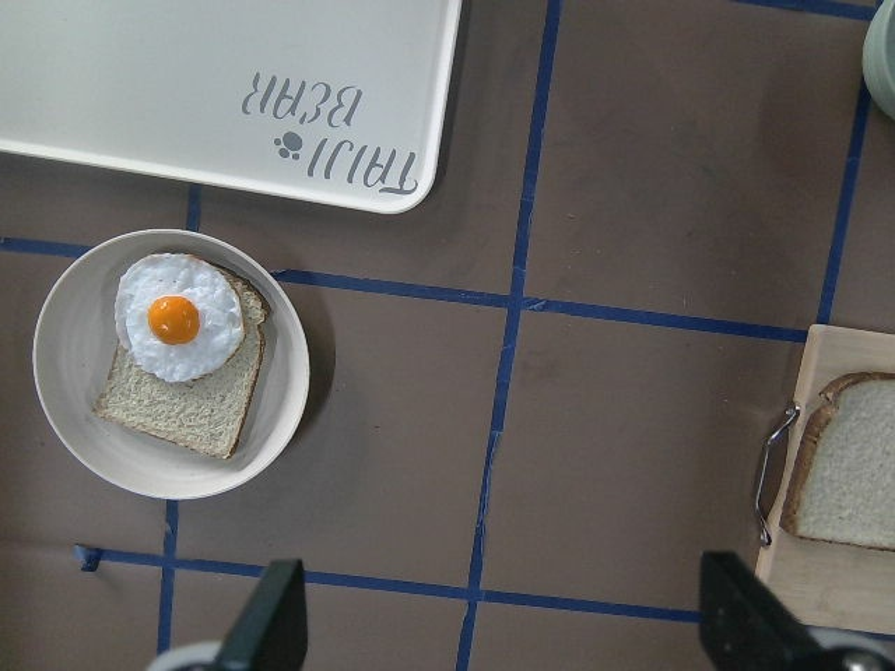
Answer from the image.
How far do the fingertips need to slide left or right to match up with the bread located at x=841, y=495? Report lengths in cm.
28.2 to the right
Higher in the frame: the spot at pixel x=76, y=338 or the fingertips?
the spot at pixel x=76, y=338
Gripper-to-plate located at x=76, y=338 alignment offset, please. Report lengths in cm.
29.0 to the left / 1.9 up
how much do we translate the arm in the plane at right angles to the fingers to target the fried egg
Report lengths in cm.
20.3 to the left / 3.9 up
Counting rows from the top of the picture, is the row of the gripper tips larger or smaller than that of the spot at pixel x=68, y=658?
smaller
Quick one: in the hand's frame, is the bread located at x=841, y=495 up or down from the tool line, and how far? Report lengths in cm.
9.9 down
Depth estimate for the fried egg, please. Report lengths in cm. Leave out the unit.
45.4
